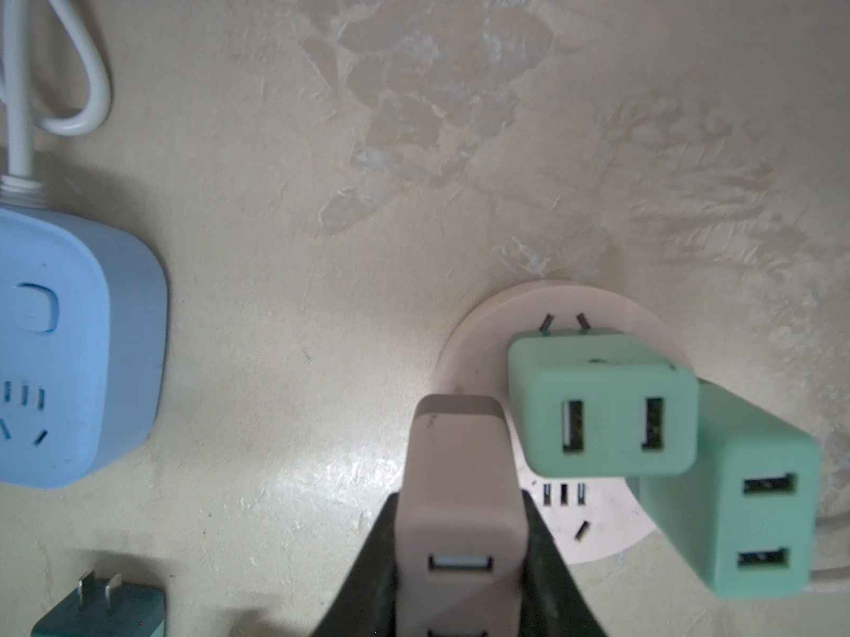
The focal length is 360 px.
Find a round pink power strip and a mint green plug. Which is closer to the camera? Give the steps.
Round pink power strip: pixel (591, 511), depth ≈ 13.5 cm
Mint green plug: pixel (733, 511), depth ≈ 8.4 cm
Depths: 8.4 < 13.5
Answer: mint green plug
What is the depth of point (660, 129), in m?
0.144
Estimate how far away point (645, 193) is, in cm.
14.7
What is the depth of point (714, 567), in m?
0.087
